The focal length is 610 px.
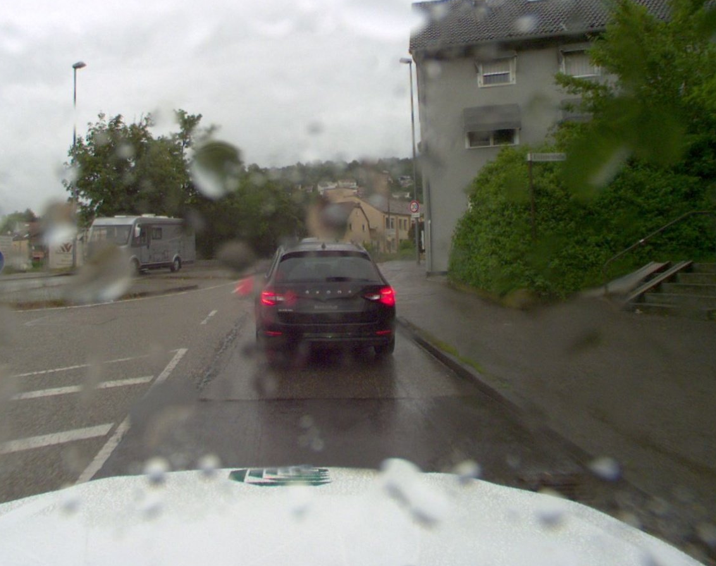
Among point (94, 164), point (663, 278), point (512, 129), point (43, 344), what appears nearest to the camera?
point (43, 344)

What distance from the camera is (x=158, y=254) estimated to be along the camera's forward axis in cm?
2698

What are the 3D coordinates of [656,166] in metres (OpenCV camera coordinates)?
(5.97, -2.41, 13.48)

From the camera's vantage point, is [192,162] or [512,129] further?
[192,162]

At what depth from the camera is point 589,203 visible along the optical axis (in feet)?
41.1

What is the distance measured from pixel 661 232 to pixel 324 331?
871 centimetres

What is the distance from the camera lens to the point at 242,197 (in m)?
47.4

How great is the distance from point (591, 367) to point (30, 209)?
11.6 metres

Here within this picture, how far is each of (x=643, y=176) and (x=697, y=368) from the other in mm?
7057

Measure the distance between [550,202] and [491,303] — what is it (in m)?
2.23

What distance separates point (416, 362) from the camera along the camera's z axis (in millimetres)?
7396

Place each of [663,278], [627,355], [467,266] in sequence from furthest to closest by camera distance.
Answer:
[467,266] → [663,278] → [627,355]

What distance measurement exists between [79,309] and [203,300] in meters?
3.05

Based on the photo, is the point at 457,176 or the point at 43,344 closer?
the point at 43,344

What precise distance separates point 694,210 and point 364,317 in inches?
295

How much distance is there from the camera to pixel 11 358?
7.27 metres

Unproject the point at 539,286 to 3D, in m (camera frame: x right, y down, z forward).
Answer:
(3.20, 0.04, 11.87)

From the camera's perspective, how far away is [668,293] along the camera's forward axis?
1087cm

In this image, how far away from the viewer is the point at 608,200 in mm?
12655

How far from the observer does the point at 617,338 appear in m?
8.47

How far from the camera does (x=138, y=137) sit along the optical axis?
30.7 metres

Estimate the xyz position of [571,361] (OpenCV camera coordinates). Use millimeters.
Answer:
(2279, 834, 7310)

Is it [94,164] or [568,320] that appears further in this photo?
[94,164]
